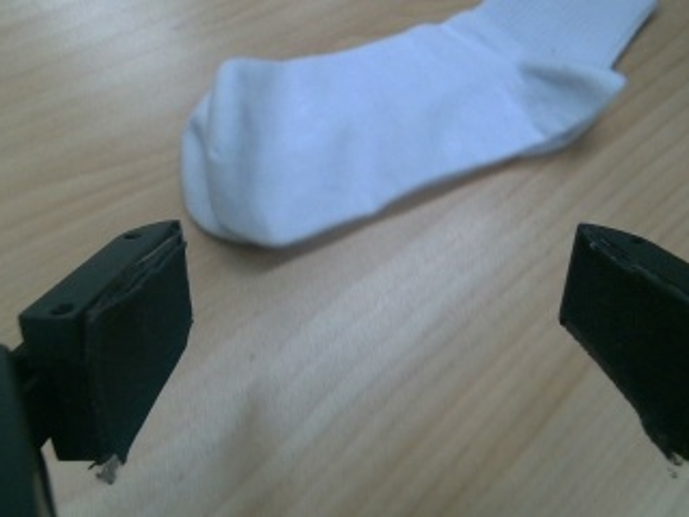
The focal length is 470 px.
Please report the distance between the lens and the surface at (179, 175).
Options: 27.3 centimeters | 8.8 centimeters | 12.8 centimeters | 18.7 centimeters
18.7 centimeters
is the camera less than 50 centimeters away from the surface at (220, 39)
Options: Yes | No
Yes
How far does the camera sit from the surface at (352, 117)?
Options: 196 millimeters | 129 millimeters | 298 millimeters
196 millimeters
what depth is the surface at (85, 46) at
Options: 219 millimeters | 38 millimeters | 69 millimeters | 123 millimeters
219 millimeters
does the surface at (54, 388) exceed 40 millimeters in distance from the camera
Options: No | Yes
Yes
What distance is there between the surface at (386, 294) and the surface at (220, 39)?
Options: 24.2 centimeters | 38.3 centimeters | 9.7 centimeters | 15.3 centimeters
15.3 centimeters
